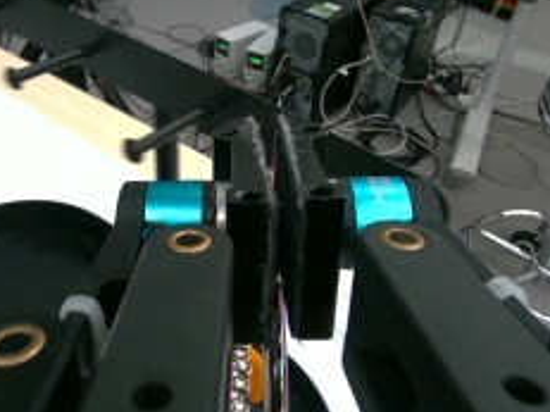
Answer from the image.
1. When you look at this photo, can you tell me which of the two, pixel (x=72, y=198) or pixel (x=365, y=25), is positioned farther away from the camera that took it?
pixel (x=365, y=25)
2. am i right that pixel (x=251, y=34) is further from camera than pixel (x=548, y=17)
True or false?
true
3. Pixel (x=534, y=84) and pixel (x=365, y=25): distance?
about 0.72 meters
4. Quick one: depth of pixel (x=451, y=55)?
about 2.11 meters
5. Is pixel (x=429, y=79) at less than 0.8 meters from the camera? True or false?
false
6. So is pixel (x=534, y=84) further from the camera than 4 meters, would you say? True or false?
false
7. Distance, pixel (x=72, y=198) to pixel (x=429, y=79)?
about 1.69 meters
